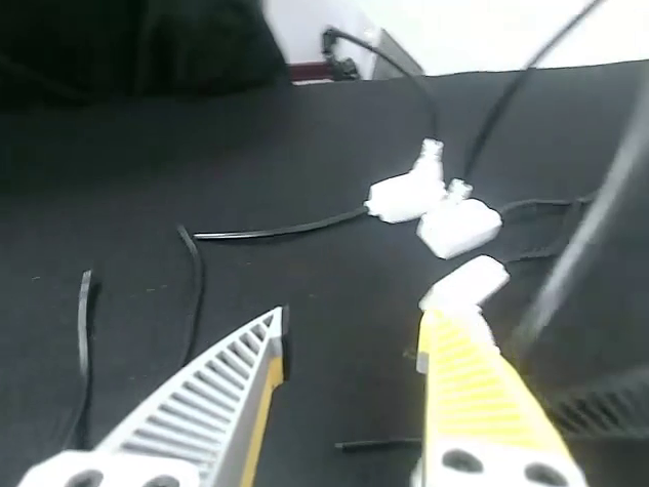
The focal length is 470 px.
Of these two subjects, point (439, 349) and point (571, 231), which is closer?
point (439, 349)

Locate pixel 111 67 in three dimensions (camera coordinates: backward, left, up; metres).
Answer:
(-0.389, 0.180, 0.149)

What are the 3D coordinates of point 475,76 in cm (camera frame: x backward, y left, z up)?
(-51.0, -16.3, 18.1)

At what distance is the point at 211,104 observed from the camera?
0.420 meters

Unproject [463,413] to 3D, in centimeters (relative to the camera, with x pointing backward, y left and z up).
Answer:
(-8.7, -2.6, -3.1)

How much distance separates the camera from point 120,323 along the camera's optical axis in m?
0.267

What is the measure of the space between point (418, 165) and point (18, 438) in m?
0.293

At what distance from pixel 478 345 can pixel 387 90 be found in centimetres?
40.5

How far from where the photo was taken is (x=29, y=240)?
0.297 m

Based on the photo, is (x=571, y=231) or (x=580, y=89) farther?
(x=580, y=89)

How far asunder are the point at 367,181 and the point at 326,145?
0.180 ft

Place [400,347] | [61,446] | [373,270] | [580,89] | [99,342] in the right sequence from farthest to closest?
[580,89] → [373,270] → [400,347] → [99,342] → [61,446]

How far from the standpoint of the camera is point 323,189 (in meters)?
0.364

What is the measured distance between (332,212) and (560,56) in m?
0.473

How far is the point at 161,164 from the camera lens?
1.178ft

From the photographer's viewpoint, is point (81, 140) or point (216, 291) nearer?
point (216, 291)

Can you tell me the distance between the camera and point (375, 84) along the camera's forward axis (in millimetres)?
475

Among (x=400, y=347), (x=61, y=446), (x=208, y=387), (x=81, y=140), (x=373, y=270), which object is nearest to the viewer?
(x=208, y=387)

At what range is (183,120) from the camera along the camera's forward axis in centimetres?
40.0

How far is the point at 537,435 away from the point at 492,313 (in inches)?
9.33

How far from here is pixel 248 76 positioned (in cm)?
43.8

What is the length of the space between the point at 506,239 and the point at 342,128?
169 mm

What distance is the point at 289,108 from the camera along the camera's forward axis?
16.96 inches
